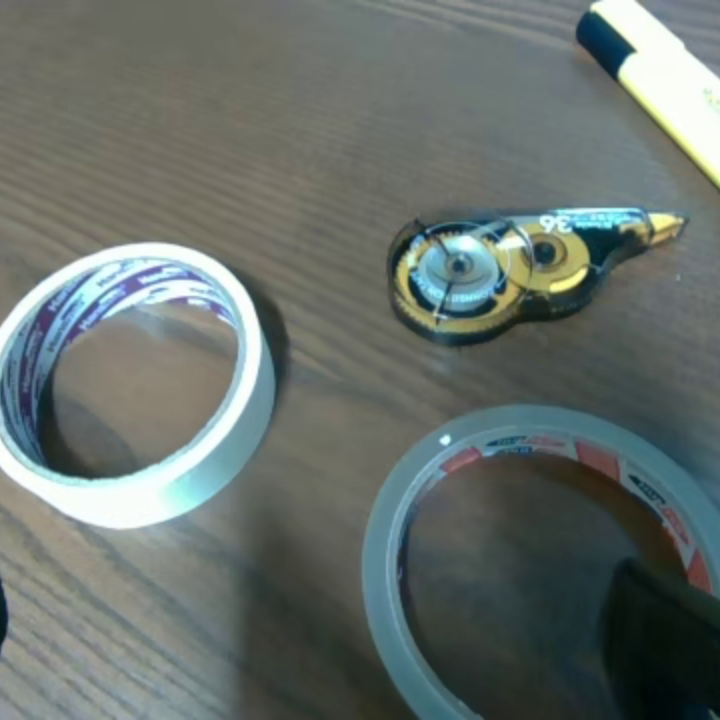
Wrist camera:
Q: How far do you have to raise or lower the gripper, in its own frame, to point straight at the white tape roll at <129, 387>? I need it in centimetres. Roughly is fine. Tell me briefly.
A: It's 3 cm down.
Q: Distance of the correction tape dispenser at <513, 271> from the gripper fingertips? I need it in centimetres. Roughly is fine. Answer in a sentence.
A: The correction tape dispenser at <513, 271> lies roughly 15 cm from the fingertips.
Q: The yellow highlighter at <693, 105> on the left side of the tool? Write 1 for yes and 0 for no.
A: 0
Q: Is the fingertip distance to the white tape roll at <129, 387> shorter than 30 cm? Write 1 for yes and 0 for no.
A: 1
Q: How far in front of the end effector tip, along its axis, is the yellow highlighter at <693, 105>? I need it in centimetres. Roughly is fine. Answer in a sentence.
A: Projected onto the approach axis, the distance from the fingertips to the yellow highlighter at <693, 105> comes to 18 cm.
